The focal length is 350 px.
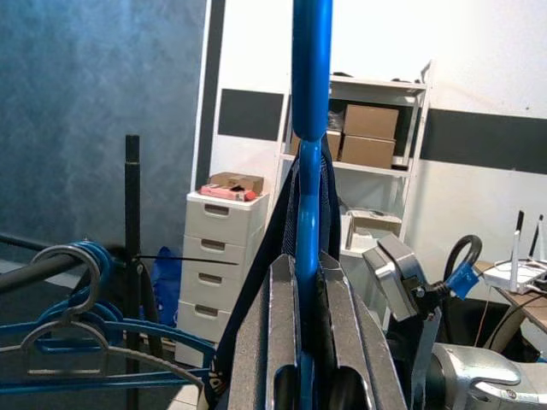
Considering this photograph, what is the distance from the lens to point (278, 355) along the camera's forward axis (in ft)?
0.212

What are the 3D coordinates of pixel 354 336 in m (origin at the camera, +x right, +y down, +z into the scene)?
(0.016, 0.027, 0.069)

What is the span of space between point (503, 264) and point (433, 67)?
72.5 cm

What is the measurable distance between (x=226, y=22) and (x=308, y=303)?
159.6cm

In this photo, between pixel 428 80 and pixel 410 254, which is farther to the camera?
pixel 428 80

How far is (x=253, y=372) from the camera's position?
6.4cm

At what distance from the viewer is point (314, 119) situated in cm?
9.3

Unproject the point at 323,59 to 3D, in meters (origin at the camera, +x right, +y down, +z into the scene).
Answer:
(0.012, -0.036, 0.085)

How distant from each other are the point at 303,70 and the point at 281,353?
0.066m

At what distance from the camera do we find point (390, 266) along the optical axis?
0.252 m

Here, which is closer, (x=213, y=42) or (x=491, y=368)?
(x=491, y=368)

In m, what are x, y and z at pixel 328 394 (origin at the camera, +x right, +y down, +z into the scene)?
(0.010, 0.036, 0.064)

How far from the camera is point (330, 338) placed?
7.0cm

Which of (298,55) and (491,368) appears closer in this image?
(298,55)

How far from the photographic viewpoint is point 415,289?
0.250 m

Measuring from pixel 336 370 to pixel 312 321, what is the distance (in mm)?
20

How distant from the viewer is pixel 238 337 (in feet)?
0.229

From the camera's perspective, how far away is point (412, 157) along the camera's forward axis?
1365 millimetres

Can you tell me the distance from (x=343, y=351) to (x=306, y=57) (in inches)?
2.67

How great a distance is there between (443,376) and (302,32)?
283 millimetres

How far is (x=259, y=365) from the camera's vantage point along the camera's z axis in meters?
0.065

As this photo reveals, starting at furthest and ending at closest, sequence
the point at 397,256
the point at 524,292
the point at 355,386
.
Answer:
the point at 524,292, the point at 397,256, the point at 355,386

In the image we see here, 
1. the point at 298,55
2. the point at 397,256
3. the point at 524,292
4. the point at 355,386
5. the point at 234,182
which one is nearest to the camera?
the point at 355,386
